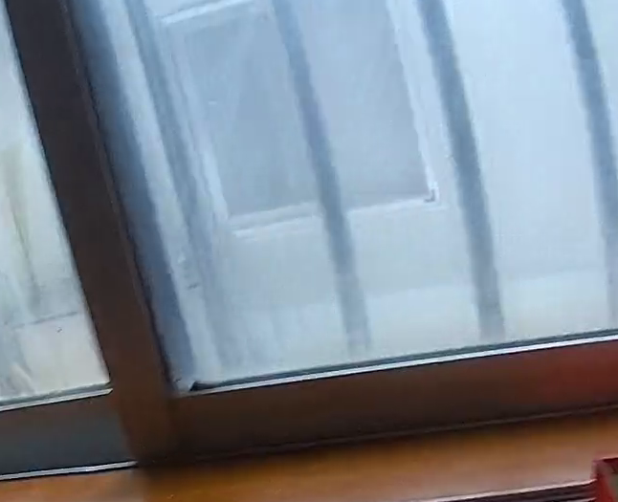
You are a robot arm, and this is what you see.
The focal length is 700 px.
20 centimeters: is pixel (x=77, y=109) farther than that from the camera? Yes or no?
Yes.
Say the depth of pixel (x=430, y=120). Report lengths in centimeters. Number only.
58.4
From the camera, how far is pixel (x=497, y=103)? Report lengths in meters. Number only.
0.575
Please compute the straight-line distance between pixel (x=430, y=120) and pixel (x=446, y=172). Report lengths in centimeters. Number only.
4.6
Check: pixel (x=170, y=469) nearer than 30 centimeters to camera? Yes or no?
No.
